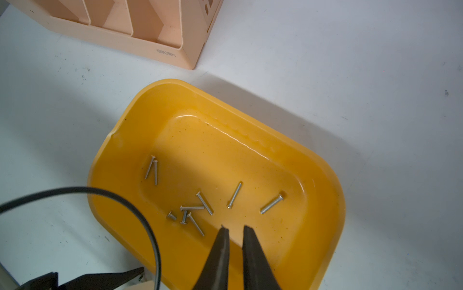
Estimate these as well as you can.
> need to line the fingers up with the peach slatted file organizer at (161, 30), which way, left or right?
left
> Which way is the long screw at (278, 198) from the gripper, left or right?
right
> Determine if the end effector, advanced 10 centimetres along its pointing direction, would still be short of the peach slatted file organizer at (161, 30). True or false?
true
> How far forward must the end effector still travel before its fingertips draw even with the long screw at (278, 198) in cm?
9.1 centimetres
